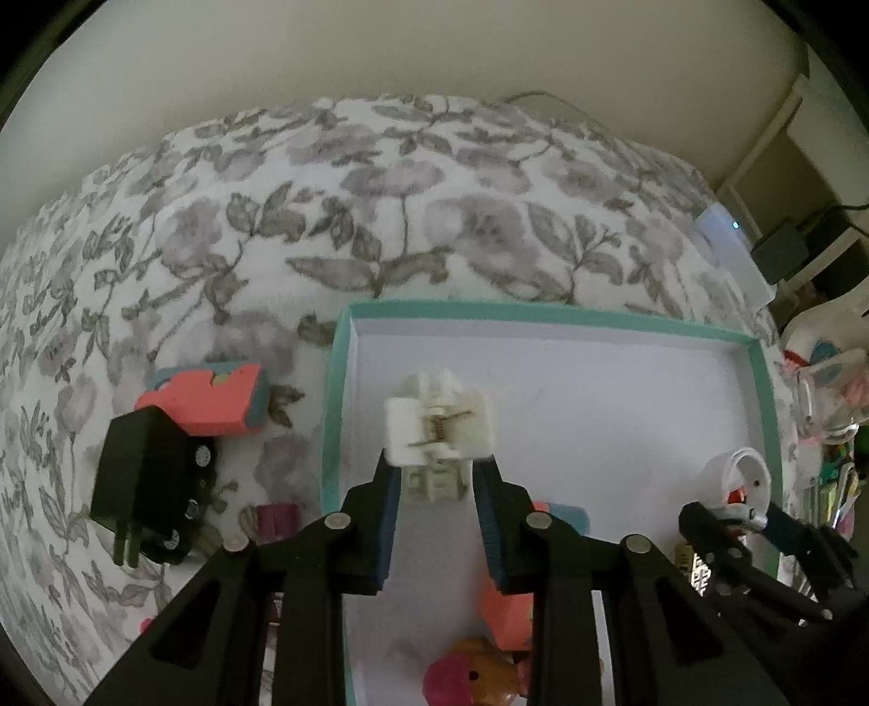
### With the gripper camera view in mind, would the white clip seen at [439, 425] be narrower than 1.9 cm? Answer yes or no.
no

### compared to the floral cloth seen at [227, 241], is the white clip farther from or closer to the camera?
closer

### Answer right or left: where is the white clip relative to the floral cloth seen at [227, 241] in the photo?
right

### Starting at the white clip in the picture, would you move down or up to reach the floral cloth seen at [227, 241]?
up

